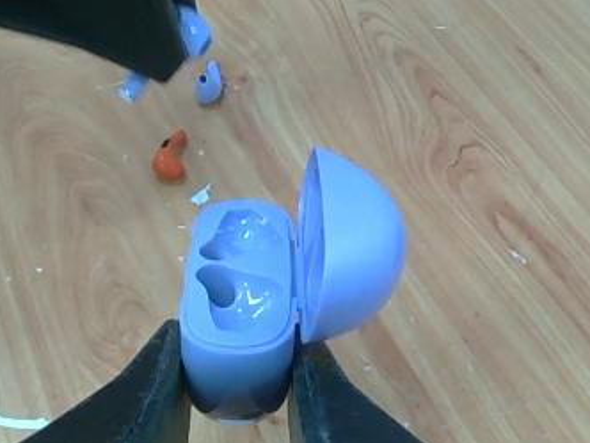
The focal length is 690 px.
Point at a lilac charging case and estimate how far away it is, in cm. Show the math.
Location: (263, 280)
Edge pixels: (183, 364), (375, 179)
Size in pixels = sqrt((375 - 183)^2 + (364 - 179)^2) = 267 px
Physical size ≈ 4.6 cm
Depth = focal length * physical size / size in pixels = 690 * 4.6 / 267 = 11.9 cm
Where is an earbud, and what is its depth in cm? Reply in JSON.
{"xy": [208, 89], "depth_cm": 37.6}
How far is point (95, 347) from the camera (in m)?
0.306
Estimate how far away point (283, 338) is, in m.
0.116
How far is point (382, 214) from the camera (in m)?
0.118
